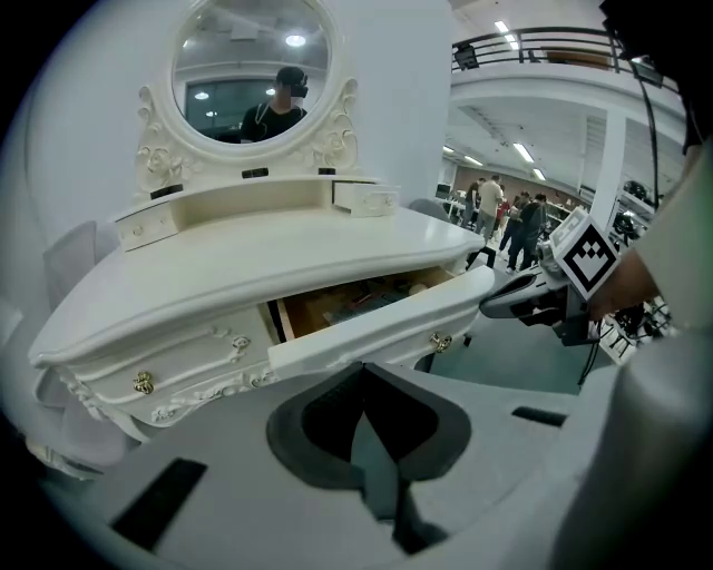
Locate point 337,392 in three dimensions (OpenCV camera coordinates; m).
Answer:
(-0.012, 0.055, 0.075)

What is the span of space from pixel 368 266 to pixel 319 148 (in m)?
0.458

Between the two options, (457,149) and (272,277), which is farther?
(457,149)

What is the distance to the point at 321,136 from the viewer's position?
1.315 ft

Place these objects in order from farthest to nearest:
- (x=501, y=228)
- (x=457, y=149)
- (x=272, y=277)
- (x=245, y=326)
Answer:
(x=457, y=149) > (x=501, y=228) > (x=245, y=326) > (x=272, y=277)

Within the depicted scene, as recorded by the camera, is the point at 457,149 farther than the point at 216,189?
Yes

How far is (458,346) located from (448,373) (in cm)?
23.3

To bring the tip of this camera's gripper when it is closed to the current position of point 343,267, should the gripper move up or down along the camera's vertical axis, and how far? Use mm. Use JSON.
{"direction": "up", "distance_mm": 70}

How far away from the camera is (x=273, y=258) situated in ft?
0.618

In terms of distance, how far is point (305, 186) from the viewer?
1.406 ft

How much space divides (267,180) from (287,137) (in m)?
0.172

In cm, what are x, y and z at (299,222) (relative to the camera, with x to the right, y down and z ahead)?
(-12.6, -12.5, 32.5)

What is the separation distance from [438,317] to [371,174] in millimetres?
586

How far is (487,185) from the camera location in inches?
106.43

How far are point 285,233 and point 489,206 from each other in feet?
13.647

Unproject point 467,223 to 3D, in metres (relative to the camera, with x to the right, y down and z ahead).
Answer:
(3.032, -1.672, 4.134)

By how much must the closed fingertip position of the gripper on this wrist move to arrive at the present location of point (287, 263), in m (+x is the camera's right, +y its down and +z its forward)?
(-0.089, -0.075, 0.070)

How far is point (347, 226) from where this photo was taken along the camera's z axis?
310 millimetres

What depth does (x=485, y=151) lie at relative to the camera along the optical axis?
3673mm

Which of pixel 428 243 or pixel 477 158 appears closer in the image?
pixel 428 243

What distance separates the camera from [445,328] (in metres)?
0.224

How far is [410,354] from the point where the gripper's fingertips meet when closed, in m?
0.128

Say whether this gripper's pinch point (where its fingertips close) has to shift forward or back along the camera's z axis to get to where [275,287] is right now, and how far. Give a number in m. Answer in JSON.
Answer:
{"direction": "forward", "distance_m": 0.052}

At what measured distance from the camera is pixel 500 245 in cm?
318.8

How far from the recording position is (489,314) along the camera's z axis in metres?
0.207

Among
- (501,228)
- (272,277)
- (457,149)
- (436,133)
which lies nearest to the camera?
(272,277)

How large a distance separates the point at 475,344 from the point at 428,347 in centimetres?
112.4
